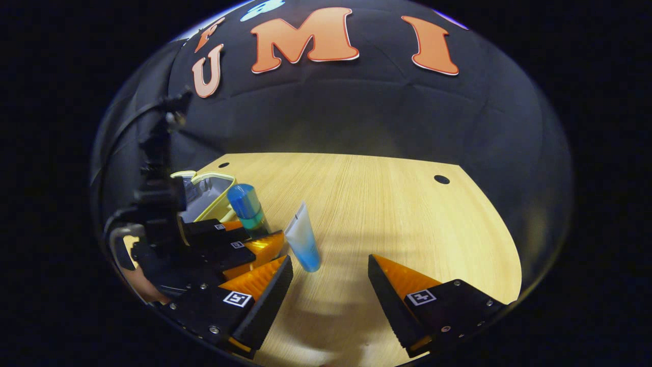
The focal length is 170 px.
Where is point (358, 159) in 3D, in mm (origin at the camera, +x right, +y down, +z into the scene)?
(116, -152, 542)

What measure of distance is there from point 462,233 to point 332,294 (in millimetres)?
295

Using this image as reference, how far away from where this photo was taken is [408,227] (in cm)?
29.6

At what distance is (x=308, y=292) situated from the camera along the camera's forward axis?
21.2cm

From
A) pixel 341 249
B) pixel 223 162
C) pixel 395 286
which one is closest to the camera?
pixel 395 286

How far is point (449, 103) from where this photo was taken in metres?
0.33

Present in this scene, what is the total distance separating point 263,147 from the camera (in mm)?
652

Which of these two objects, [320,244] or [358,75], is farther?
[358,75]

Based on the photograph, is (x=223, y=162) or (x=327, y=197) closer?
(x=327, y=197)

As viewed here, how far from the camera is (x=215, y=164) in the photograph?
0.66 metres

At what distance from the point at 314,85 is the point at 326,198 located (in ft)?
1.30

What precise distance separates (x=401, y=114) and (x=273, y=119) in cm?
44.2

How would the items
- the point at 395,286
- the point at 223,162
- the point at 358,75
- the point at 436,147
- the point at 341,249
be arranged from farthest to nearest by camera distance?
the point at 223,162 → the point at 436,147 → the point at 358,75 → the point at 341,249 → the point at 395,286

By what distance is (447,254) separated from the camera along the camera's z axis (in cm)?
22.9

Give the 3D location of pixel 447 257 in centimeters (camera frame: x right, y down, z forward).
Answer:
(22.4, 11.9, 22.4)

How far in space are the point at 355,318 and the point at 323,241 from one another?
0.16 meters

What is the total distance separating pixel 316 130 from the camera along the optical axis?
21.42 inches

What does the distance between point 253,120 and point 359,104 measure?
1.315 feet

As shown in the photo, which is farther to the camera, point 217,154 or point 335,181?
point 217,154

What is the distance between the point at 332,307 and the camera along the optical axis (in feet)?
0.62

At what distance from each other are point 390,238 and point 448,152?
473 mm

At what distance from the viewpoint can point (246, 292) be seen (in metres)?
0.08

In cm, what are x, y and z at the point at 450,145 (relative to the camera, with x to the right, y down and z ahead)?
(45.1, -22.0, 44.5)
